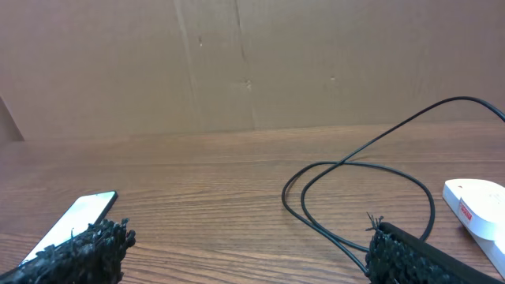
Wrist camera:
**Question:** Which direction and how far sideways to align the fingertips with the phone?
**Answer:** left by 10.7 inches

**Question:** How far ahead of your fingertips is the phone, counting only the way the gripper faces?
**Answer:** approx. 10.1 inches

